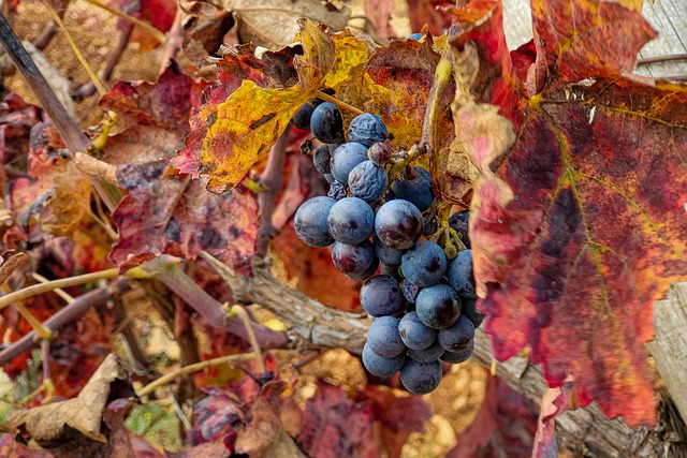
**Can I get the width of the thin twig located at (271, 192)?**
About 8 millimeters.

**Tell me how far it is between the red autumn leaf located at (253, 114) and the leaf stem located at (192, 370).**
Estimated: 213 millimeters.

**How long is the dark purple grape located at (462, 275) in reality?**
I'd say 12 millimeters.

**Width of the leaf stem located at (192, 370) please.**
My estimate is 3 millimeters.

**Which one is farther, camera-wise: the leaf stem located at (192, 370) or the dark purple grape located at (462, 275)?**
the leaf stem

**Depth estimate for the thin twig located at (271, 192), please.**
It's roughly 435 millimeters from the lens.

